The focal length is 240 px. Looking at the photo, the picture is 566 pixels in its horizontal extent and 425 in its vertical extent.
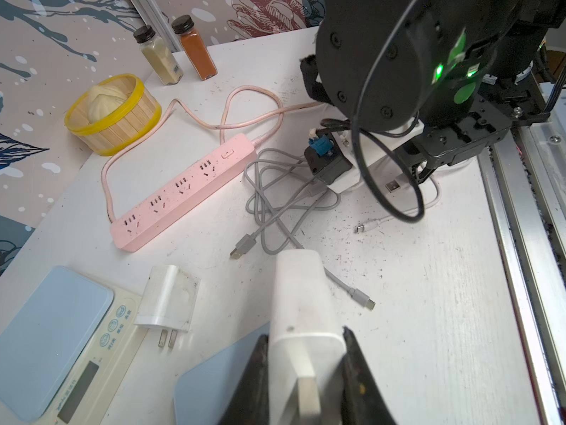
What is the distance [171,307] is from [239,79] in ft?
1.48

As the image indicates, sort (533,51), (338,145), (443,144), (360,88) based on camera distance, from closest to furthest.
(360,88)
(443,144)
(338,145)
(533,51)

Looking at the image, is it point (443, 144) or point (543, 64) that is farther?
point (543, 64)

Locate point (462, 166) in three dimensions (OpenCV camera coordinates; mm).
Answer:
(221, -53, 277)

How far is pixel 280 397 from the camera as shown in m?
0.08

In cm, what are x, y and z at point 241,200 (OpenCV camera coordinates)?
(-6.0, -1.7, 35.5)

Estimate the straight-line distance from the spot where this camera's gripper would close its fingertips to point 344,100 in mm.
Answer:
117

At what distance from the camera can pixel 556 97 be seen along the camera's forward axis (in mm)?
265

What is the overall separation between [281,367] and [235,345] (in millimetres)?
170

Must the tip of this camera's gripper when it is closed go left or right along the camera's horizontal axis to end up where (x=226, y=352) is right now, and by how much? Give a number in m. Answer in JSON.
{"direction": "left", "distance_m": 0.058}

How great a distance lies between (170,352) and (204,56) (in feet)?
1.73

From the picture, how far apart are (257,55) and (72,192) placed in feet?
1.53

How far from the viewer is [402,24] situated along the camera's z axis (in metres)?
0.09

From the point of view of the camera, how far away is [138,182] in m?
0.45

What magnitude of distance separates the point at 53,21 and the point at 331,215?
70.3 cm

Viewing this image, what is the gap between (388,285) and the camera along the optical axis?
9.48 inches

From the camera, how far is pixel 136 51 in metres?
0.69

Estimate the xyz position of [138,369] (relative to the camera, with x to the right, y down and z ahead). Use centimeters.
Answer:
(-15.8, 16.2, 27.9)

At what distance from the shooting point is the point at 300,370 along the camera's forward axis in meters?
0.08

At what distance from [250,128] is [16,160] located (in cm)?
45.0

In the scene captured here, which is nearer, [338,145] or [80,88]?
[338,145]

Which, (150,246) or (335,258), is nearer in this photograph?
(335,258)

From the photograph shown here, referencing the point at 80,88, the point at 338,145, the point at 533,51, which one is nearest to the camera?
the point at 338,145

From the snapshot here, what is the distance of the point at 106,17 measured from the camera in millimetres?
623

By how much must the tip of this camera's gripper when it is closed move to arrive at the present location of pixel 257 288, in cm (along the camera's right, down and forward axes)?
(-3.6, 3.4, 18.6)

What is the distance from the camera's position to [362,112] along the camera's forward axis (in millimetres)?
128

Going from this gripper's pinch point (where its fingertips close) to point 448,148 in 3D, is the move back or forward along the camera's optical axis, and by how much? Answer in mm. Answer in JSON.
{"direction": "forward", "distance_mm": 77}
